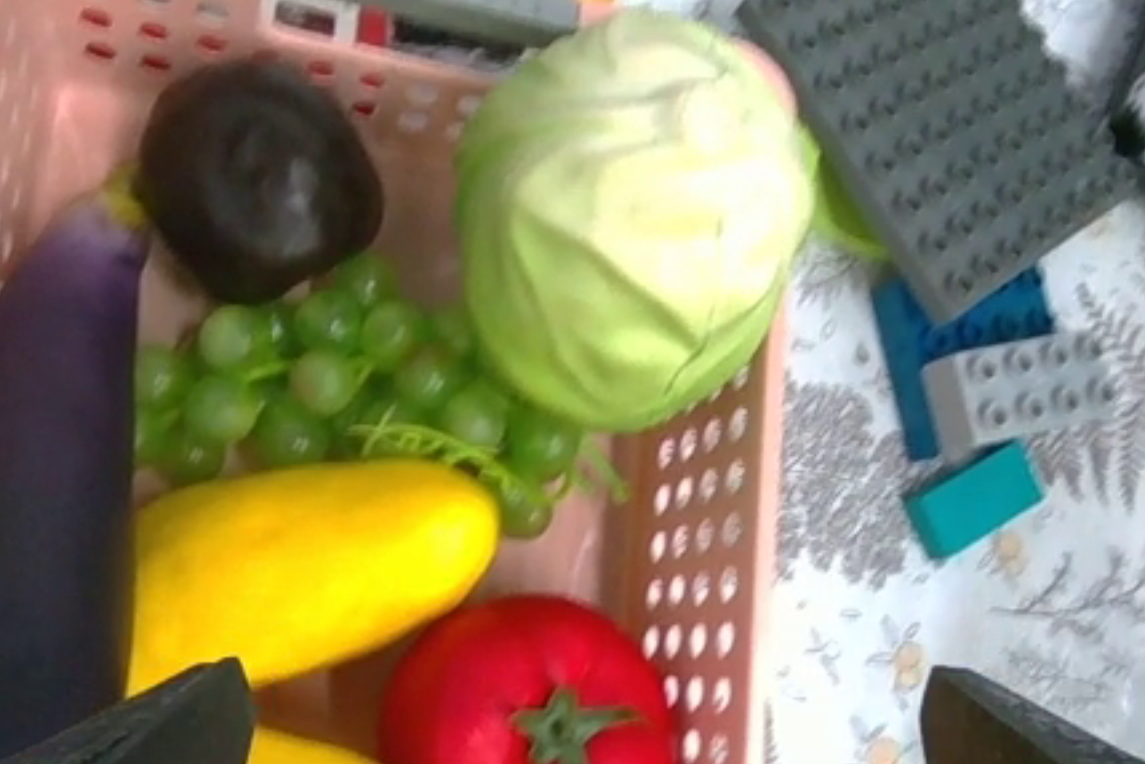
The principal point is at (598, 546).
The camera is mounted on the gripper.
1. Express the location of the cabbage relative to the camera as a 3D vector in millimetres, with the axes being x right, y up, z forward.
[8, 83, 247]
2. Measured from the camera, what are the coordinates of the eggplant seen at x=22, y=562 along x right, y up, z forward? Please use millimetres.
[-114, -3, 225]
